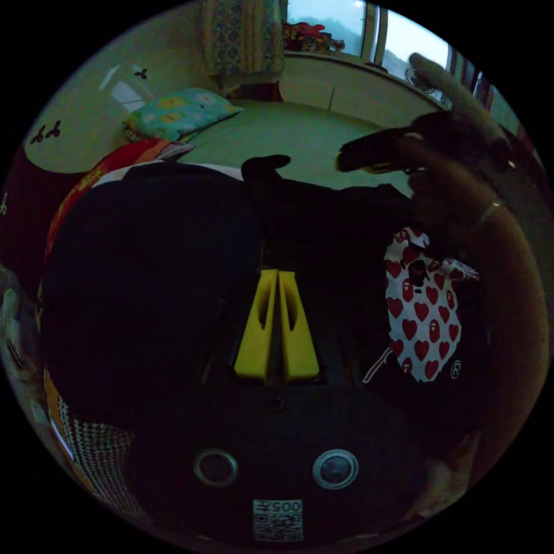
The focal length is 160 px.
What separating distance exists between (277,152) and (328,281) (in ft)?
1.663

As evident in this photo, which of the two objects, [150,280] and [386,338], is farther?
[386,338]

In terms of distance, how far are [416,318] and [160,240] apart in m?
0.479

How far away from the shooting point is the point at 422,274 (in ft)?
1.043

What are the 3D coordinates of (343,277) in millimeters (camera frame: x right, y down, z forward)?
(129, -9, 309)

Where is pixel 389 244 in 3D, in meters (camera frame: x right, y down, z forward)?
(0.257, -0.086, 0.321)

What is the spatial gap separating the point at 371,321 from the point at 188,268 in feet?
1.053

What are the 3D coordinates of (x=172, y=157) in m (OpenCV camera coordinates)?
(-0.446, -0.516, 0.464)

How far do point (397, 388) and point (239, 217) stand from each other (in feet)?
1.378

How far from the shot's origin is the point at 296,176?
41.6 cm

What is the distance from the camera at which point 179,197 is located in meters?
0.149

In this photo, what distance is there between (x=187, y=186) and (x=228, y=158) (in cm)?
45.4

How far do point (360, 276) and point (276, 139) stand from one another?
0.645 m

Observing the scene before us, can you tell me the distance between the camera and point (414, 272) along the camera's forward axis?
320 mm

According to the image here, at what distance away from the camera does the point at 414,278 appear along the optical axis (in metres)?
0.316

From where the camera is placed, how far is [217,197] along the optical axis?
170mm

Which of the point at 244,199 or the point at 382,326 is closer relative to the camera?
the point at 244,199

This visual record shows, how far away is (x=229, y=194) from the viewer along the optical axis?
177 mm

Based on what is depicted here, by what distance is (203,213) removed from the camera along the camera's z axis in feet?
0.532

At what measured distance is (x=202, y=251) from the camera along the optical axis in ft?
0.524

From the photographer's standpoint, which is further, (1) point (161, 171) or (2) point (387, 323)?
(2) point (387, 323)

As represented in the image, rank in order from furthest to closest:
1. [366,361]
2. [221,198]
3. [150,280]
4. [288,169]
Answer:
1. [288,169]
2. [366,361]
3. [221,198]
4. [150,280]

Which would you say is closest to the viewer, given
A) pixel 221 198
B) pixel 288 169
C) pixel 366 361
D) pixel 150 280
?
pixel 150 280
